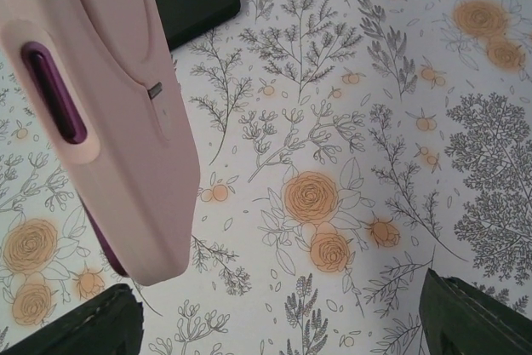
The phone case at (72,14): nearer than 7.2 inches to the end effector's fingertips? Write 1 for yes and 0 for no.
1

